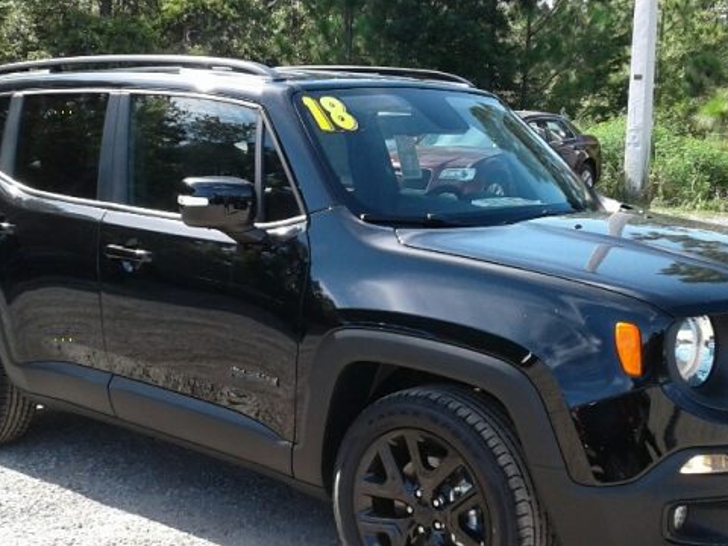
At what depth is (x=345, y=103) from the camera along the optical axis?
4208 mm

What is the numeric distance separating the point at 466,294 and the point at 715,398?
79 cm

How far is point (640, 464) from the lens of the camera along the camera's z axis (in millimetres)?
3123

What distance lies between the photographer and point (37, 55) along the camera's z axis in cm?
2564

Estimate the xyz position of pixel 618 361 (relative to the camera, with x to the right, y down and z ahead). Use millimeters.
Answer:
(732, 255, 3138)

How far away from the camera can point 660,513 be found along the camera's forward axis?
3117mm

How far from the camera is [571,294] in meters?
3.24

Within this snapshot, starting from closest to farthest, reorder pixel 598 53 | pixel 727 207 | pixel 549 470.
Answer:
pixel 549 470
pixel 727 207
pixel 598 53

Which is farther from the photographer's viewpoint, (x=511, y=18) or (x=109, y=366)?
(x=511, y=18)

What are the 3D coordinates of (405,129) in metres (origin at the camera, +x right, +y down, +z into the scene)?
(0.17, -0.57, 4.30)

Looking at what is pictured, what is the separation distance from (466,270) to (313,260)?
0.62 metres

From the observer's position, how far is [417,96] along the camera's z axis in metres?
4.51

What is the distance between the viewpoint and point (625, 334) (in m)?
3.14

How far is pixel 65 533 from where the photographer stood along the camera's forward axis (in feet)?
14.3

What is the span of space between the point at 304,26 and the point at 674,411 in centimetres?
2831

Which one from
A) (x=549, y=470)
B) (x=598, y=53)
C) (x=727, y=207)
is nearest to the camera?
(x=549, y=470)

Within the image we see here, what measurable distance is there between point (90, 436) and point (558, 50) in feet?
87.3

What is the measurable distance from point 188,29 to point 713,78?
15.1 m

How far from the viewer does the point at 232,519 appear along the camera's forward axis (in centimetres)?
452

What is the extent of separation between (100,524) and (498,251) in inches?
81.8

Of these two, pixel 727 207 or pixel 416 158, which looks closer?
pixel 416 158

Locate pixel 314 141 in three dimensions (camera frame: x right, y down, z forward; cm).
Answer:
(-18, -48, 399)

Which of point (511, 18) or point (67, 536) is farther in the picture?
point (511, 18)
